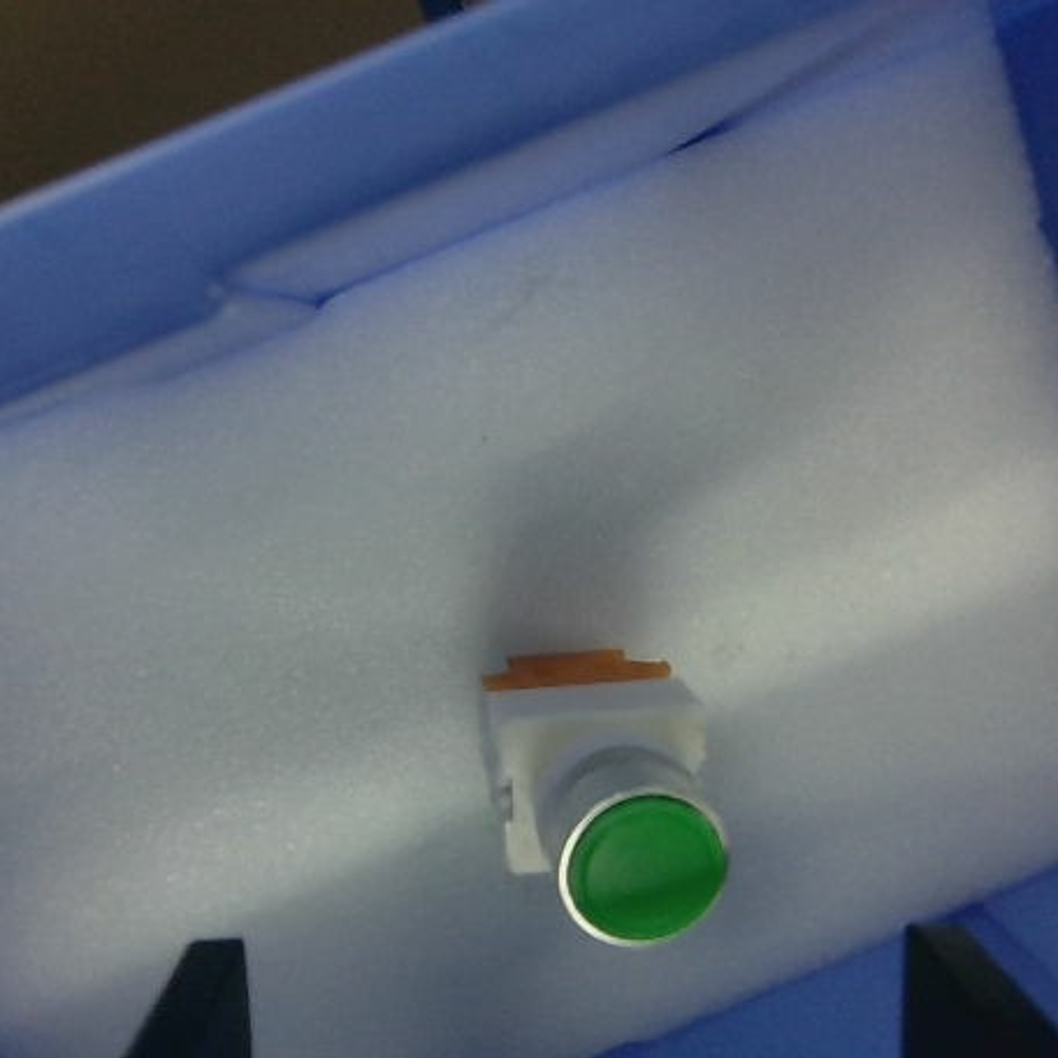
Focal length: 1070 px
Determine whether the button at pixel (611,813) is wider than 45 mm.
No.
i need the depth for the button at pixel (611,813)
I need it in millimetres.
Estimated at 184 mm.
